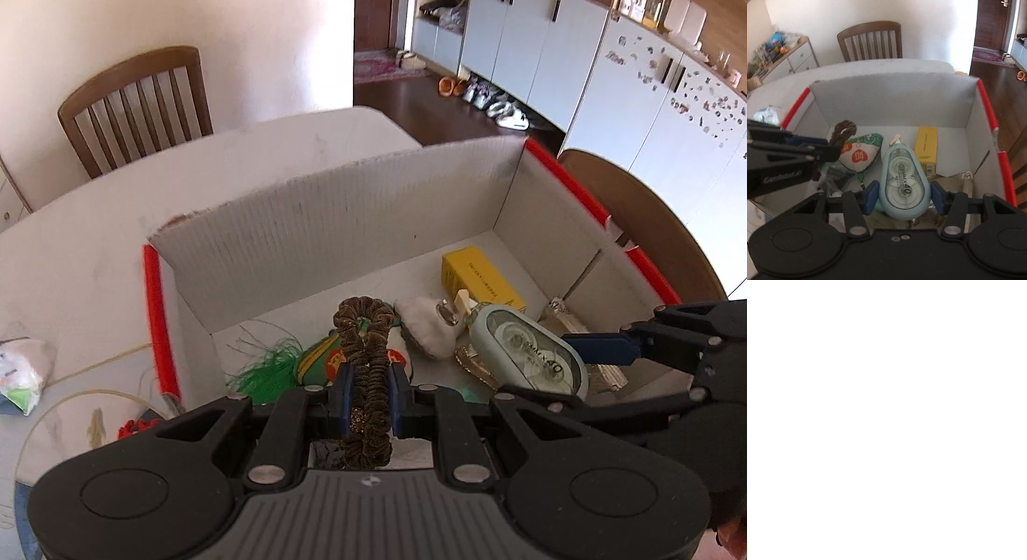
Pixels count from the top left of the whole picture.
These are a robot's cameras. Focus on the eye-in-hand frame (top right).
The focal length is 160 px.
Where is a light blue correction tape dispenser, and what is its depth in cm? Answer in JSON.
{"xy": [904, 179], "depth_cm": 14.1}
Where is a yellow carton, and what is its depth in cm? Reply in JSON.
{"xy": [926, 146], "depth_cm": 22.1}
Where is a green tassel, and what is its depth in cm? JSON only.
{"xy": [860, 153], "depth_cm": 22.2}
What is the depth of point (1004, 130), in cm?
122.7
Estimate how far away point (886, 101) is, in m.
0.25
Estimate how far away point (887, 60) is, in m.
0.47
